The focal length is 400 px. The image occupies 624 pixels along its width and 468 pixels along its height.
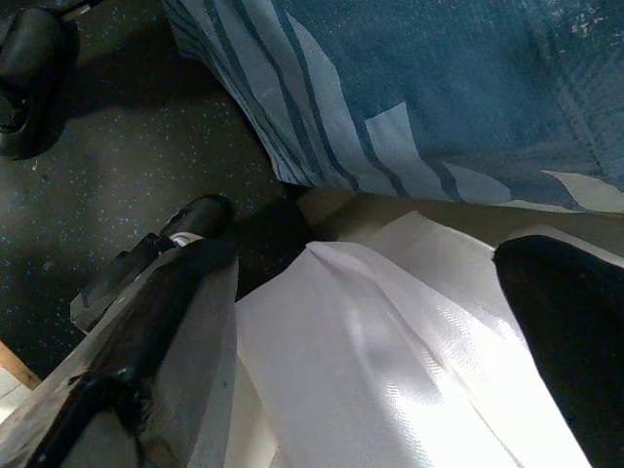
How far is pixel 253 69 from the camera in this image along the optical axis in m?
0.315

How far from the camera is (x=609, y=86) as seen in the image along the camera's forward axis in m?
0.139

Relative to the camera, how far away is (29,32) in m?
0.498

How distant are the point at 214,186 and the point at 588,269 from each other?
1.900 ft

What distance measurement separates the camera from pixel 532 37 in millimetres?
146

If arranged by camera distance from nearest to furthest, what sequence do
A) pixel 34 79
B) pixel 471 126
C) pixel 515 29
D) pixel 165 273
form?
1. pixel 165 273
2. pixel 515 29
3. pixel 471 126
4. pixel 34 79

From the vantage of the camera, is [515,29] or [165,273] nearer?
[165,273]

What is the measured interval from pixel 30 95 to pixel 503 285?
606 millimetres

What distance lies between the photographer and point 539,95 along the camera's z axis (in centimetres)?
16.3

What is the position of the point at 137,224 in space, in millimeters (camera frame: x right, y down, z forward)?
(-266, -7, 598)

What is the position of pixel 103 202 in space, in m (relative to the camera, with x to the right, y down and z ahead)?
(-0.310, -0.040, 0.583)

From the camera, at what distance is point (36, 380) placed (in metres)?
0.619

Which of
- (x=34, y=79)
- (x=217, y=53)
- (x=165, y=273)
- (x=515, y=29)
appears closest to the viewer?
(x=165, y=273)

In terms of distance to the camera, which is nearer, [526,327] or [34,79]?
[526,327]

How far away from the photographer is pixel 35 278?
1.917 ft

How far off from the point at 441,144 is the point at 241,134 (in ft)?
1.410

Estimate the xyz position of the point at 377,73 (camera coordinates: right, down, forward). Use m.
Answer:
(0.035, -0.084, 0.213)

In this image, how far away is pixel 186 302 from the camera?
0.066 meters

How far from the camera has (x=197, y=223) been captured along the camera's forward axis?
56.0 centimetres

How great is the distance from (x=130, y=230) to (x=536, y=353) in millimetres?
604

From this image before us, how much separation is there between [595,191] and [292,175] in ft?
1.198

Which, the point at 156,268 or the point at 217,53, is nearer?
the point at 156,268

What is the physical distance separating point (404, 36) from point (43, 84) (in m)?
0.529
